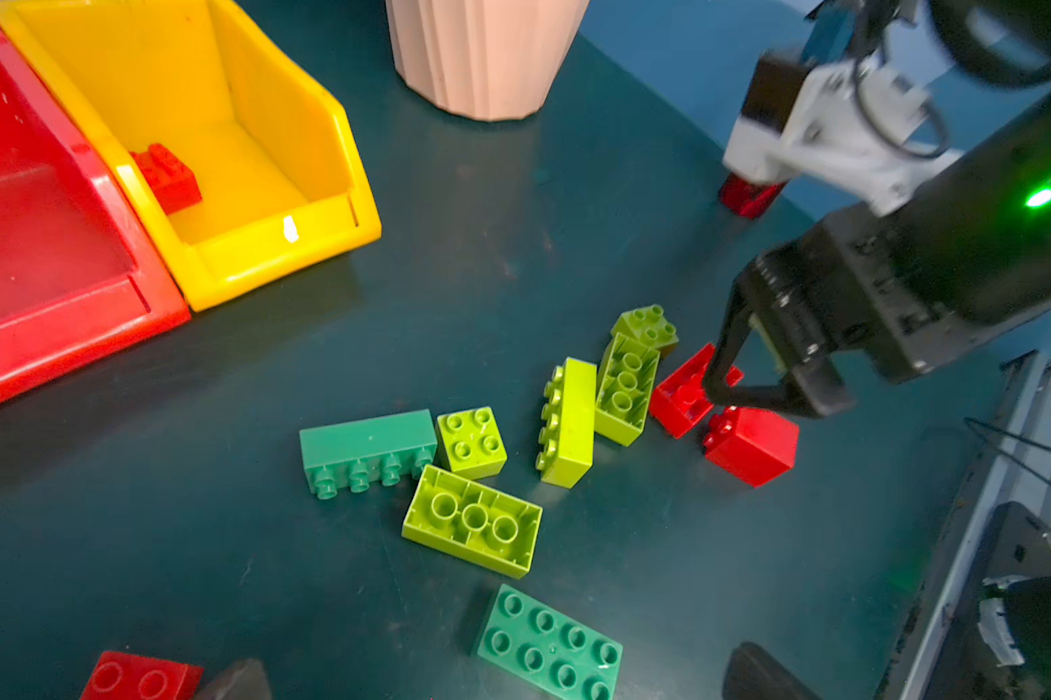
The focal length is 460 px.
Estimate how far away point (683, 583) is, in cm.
24.8
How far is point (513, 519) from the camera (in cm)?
22.9
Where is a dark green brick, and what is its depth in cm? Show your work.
Position in the image: (560, 639)
Edge pixels: (485, 617), (616, 684)
Apparent span = √((616 − 485)² + (684 − 617)²) = 147 px
True span ≈ 6.4 cm
Depth = focal length × true span / apparent span = 460 × 6.4 / 147 = 20.0 cm
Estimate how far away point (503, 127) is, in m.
0.405
